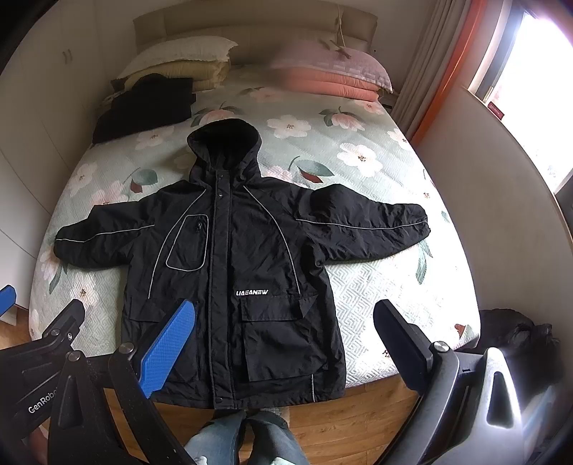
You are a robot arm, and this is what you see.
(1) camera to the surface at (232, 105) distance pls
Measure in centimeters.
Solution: Estimated at 91.7 centimeters.
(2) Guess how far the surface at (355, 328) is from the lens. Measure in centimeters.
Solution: Maybe 49.1 centimeters.
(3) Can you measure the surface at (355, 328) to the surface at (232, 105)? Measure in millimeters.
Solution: It's about 1068 millimeters.
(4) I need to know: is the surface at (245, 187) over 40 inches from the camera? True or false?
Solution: False
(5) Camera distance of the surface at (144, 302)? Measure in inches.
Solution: Looks like 17.1 inches.
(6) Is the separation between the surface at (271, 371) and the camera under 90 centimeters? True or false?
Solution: True
